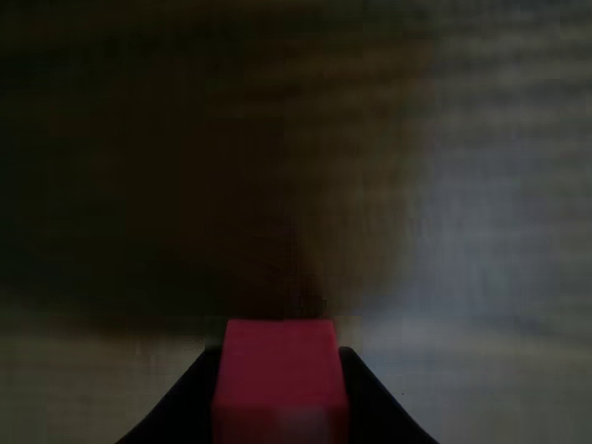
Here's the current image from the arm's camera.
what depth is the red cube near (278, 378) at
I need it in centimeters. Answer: 7.8
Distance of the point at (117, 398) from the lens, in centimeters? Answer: 11.7
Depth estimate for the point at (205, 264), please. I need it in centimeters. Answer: 9.9
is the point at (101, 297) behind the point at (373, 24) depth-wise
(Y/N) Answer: Y
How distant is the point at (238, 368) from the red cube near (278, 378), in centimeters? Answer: 0.8
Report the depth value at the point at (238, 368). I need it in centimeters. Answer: 7.9
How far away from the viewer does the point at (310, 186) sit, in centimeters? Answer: 9.4
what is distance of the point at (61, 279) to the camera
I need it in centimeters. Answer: 9.9
